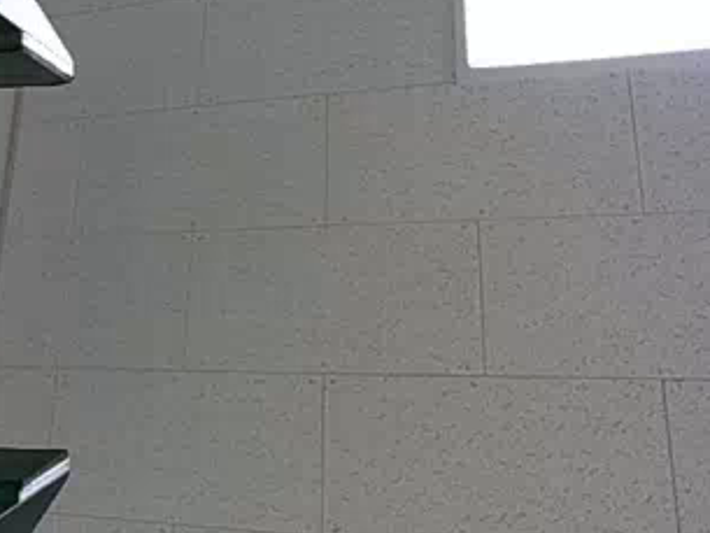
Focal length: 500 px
the surface at (371, 224) z distance from camera: 102.2 cm.
nearest pick (the surface at (552, 36), the surface at (545, 499)): The surface at (545, 499).
depth of the surface at (254, 29): 114.3 cm.
the surface at (59, 333) depth: 105.6 cm.
the surface at (389, 327) z distance from camera: 97.8 cm.
the surface at (545, 499) / the surface at (371, 224) distance: 58.6 cm.
3D dist the surface at (389, 327) to the surface at (254, 29): 74.7 cm.
